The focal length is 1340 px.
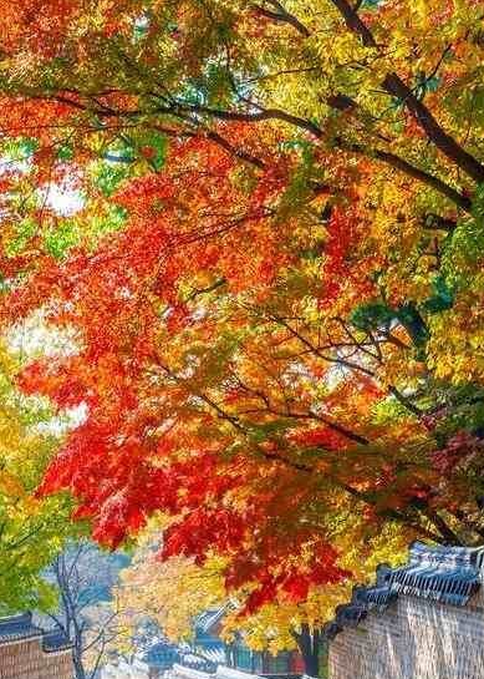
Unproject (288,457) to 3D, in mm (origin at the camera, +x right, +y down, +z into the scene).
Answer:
(535, 1372, 15541)

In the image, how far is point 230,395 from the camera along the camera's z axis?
15889 millimetres

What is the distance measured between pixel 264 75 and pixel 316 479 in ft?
18.2

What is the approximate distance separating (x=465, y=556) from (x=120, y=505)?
16.0 ft

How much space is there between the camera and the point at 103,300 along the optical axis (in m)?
12.7

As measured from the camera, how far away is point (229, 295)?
1492 cm

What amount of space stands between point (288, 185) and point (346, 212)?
2.76ft

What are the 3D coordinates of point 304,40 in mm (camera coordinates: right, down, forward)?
(509, -2446, 10904)

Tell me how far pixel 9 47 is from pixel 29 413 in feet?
75.8

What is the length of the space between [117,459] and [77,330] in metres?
2.77

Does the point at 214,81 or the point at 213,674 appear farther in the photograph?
the point at 213,674

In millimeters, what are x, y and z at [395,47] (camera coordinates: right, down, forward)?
(1155, -2198, 10033)

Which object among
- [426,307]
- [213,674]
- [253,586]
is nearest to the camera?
[426,307]

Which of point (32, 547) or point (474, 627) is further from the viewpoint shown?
point (32, 547)

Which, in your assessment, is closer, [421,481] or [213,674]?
[421,481]

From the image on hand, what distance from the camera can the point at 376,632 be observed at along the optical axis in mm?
18502

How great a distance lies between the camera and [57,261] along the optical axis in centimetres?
1338

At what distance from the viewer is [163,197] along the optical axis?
1256cm

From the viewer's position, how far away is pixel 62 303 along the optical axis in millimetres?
12931

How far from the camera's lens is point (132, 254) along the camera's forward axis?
41.2 feet

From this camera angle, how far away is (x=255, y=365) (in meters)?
16.0

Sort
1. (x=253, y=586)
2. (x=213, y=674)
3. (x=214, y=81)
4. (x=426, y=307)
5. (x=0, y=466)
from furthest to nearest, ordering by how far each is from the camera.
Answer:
(x=213, y=674) > (x=253, y=586) > (x=0, y=466) > (x=426, y=307) > (x=214, y=81)

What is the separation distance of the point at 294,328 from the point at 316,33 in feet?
19.7
